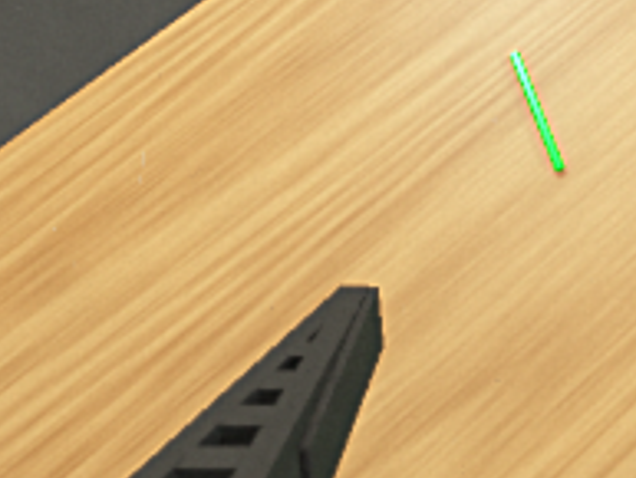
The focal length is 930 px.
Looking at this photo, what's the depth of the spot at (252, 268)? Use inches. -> 12.3 inches.
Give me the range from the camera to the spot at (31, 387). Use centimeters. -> 32.5 centimeters.
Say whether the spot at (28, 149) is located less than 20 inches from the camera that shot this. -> Yes.
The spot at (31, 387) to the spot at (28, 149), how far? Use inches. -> 3.2 inches.
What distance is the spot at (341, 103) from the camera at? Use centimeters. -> 31.9 centimeters.
